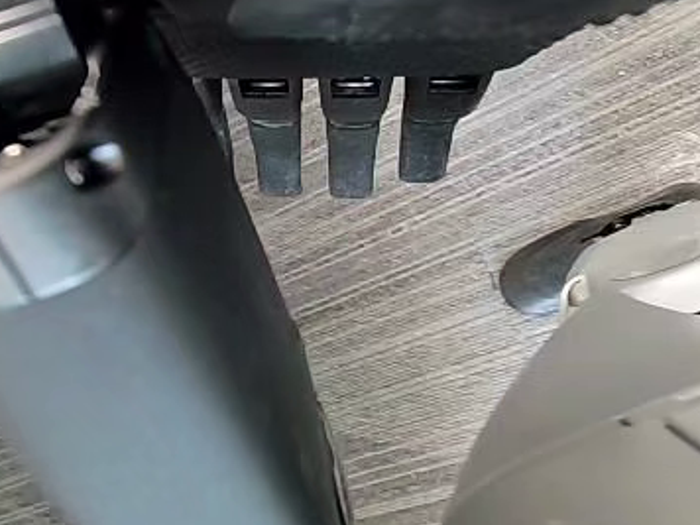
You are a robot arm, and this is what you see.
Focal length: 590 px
Find the distance between the point at (x=524, y=20) and the camera. I need it in meters. A rough figure will do. Answer in JSON. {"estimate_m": 0.06}
Is the point at (x=6, y=26) more in the foreground than the point at (x=400, y=36)? Answer in JSON. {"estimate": true}
What's the range from the camera to the point at (x=364, y=89)? I need it in meters. A rough figure will do. Answer in JSON. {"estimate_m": 0.13}
Taking depth into account, what's the distance between the point at (x=276, y=67) and the point at (x=524, y=20)? I need it in meters. A rough figure will do. Answer in JSON. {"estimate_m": 0.04}
How far is the point at (x=364, y=89) away from the point at (x=6, y=26)? I need it in meters. A rough figure will do. Answer in JSON. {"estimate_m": 0.09}
I'm trying to tell which is farther from the camera, the point at (x=276, y=67) or the point at (x=250, y=24). Answer in JSON. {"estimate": "point at (x=276, y=67)"}
Range to the point at (x=404, y=205)? I need it in meters. A rough figure will do. Answer in JSON. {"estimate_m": 0.64}
